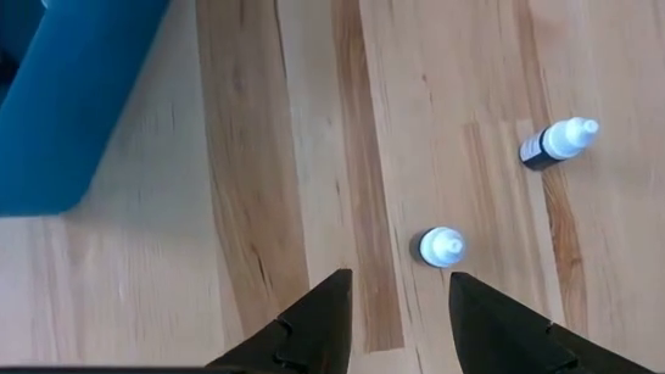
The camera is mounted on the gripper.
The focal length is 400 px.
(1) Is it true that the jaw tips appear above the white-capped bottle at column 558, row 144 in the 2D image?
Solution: No.
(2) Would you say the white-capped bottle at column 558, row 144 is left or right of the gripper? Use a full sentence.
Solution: The white-capped bottle at column 558, row 144 lies to the gripper's right.
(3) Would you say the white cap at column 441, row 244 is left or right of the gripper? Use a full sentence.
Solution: The white cap at column 441, row 244 lies to the gripper's right.
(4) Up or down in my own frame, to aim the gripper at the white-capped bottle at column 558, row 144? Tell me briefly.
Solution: It's up.
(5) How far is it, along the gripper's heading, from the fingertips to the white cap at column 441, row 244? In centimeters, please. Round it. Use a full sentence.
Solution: The axial distance from the jaws to the white cap at column 441, row 244 is 6 cm.
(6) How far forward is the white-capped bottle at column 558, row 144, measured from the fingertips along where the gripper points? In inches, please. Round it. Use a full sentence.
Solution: The forward offset of the white-capped bottle at column 558, row 144 from the gripper's fingertips along the approach axis is 4 in.
